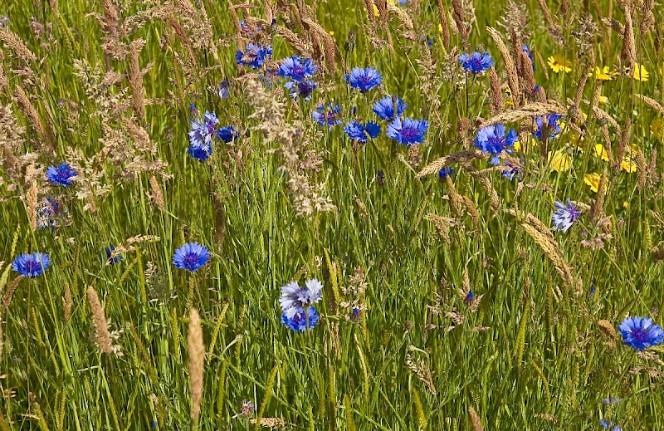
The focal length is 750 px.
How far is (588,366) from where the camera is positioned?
1474 mm

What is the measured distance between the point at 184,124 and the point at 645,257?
60.3 inches

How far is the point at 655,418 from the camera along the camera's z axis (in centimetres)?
174

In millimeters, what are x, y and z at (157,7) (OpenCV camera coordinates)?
(-473, -561, 2023)

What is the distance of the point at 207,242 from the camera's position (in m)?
1.86

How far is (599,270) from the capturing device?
2.10 metres

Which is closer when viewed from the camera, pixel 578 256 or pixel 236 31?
pixel 578 256

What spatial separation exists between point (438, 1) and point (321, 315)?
1.09 m

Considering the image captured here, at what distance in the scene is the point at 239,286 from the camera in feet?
5.93

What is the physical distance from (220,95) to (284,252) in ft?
1.93

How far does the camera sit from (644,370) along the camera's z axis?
1.82 metres

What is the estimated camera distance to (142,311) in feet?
6.17

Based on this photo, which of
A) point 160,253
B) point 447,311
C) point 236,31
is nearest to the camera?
point 447,311

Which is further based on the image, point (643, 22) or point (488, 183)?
point (643, 22)

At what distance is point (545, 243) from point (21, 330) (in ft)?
4.79

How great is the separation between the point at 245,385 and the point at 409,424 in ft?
1.32

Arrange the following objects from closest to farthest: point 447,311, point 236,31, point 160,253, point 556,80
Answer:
point 447,311
point 160,253
point 236,31
point 556,80

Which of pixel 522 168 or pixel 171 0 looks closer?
pixel 522 168

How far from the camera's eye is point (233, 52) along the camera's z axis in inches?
124

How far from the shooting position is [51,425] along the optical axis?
1.82m

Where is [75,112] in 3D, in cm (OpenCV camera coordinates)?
(-72, -29, 211)

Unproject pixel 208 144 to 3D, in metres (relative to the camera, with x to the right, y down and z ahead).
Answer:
(-0.33, -0.19, 2.00)

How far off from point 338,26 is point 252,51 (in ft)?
4.62
